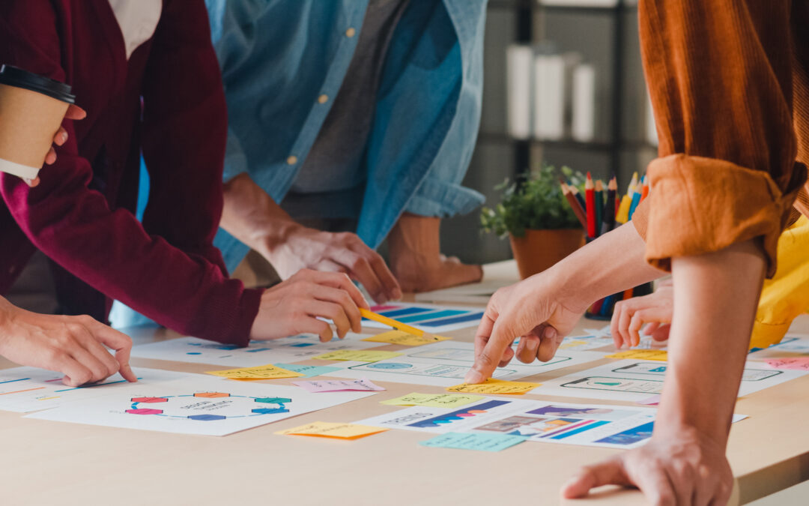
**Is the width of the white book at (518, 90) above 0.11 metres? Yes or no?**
No

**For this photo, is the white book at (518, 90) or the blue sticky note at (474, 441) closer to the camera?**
The blue sticky note

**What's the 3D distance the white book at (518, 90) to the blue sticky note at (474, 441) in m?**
About 2.98 metres

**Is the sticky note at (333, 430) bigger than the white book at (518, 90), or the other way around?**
The white book

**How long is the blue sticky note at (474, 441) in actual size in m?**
About 0.08 metres

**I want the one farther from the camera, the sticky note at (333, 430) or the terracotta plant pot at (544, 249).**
The terracotta plant pot

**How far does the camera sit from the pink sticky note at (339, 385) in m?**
About 1.28 metres

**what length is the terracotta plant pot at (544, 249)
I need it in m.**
About 0.09 metres

